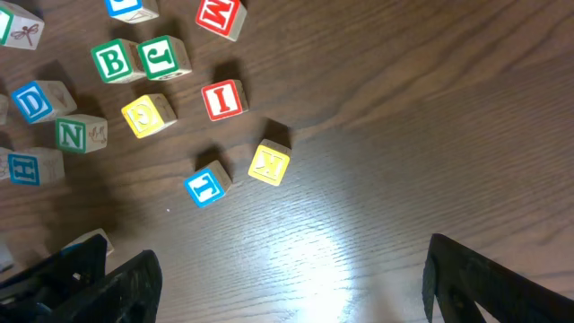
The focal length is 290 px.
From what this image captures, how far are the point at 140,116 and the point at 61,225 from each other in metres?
0.183

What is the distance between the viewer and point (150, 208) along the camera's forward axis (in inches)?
12.43

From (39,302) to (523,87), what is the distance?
437mm

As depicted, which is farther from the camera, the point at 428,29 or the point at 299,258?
the point at 299,258

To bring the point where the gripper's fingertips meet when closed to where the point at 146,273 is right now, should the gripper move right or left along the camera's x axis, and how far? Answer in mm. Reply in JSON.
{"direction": "left", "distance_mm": 44}

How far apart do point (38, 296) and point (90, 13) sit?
0.248 m

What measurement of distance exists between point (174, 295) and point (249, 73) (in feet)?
0.884

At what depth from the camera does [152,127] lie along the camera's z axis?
26.1 cm

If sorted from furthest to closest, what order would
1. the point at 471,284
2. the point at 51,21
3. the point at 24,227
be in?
the point at 24,227
the point at 51,21
the point at 471,284

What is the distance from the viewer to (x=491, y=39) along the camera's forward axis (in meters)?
0.253

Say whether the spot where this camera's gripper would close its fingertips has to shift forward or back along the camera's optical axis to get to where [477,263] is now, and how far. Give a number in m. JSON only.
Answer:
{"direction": "back", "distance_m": 0.021}

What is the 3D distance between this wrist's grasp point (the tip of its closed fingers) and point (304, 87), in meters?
0.207

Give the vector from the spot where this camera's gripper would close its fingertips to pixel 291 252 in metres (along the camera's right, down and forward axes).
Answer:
(0.008, 0.066, 0.222)

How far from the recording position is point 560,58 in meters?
0.253

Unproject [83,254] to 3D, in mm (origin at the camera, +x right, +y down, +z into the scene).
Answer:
(-196, 92, 283)

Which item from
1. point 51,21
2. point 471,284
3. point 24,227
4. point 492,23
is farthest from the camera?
point 24,227

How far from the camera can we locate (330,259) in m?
0.316

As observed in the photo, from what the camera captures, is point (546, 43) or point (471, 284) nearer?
point (471, 284)

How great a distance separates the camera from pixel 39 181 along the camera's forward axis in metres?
0.282

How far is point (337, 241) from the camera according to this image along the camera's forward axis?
1.017ft

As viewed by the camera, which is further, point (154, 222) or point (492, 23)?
point (154, 222)

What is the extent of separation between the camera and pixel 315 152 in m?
0.288

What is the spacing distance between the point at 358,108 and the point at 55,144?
316 millimetres

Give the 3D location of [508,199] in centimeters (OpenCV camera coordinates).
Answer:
(22.2, 3.9, 28.6)

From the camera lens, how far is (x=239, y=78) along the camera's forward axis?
276mm

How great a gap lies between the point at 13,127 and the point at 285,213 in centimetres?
30.1

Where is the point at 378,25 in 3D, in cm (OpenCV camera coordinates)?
(8.4, -11.9, 25.6)
